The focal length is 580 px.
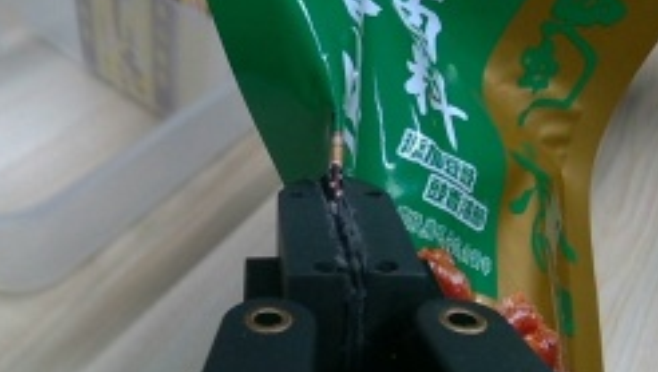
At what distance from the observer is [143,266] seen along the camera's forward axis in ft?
0.68

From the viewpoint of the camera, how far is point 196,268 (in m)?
0.21

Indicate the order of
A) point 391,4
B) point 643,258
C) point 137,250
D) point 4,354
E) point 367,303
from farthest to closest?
point 643,258
point 137,250
point 4,354
point 391,4
point 367,303

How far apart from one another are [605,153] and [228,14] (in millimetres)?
255

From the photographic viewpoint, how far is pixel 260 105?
12.9 cm

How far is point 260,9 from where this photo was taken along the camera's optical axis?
11.1 centimetres

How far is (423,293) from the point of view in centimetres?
7.7

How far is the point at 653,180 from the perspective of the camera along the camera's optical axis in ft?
0.99

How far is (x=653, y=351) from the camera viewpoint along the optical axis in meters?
0.23

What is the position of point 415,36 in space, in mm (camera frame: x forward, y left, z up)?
(138, -20, 35)

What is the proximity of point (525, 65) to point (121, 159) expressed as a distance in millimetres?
119

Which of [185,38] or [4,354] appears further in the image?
[185,38]

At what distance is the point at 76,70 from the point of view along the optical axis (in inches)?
10.66

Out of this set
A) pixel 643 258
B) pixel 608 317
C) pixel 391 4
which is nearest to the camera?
pixel 391 4

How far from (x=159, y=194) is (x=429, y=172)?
11.9 centimetres

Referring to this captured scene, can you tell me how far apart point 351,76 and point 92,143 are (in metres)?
0.17

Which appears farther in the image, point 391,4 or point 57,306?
point 57,306

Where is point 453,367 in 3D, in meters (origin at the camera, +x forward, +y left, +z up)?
(0.062, -0.013, -0.019)

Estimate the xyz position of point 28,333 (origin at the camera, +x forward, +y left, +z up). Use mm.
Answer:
(182, 99, -48)

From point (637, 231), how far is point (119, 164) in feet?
0.75

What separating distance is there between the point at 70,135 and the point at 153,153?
0.256 feet

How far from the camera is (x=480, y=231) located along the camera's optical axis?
149 mm

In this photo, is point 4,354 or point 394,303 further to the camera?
point 4,354
